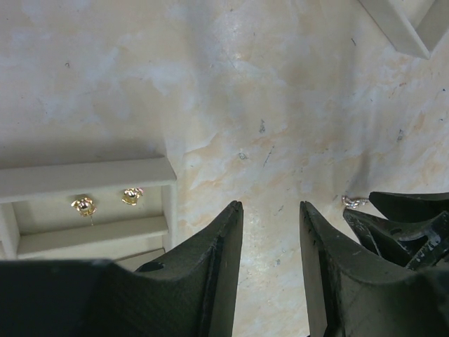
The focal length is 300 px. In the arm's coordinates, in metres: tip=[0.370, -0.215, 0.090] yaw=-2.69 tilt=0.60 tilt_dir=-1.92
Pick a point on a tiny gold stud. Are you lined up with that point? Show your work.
Tiny gold stud: at (134, 196)
Going straight down, the gripper lands at: (221, 151)
Gap right in the picture ≈ -0.060 m
Gap up in the picture ≈ -0.016 m
Picture right, in the arm's axes = (cos(yaw), sin(yaw)) = (cos(-2.69), sin(-2.69)) = (-0.900, -0.436)
Picture up, in the arm's axes = (-sin(yaw), cos(yaw)) = (0.436, -0.900)
Move = gap right · picture right + gap up · picture up = -0.060 · (-0.900, -0.436) + (-0.016) · (0.436, -0.900) = (0.047, 0.041) m
Target = tip + move = (0.370, -0.215) + (0.047, 0.041) = (0.417, -0.174) m
Distance to move = √(0.047² + 0.041²) = 0.062 m
Lined up (within 0.02 m)? 0.062 ≥ 0.02, so no
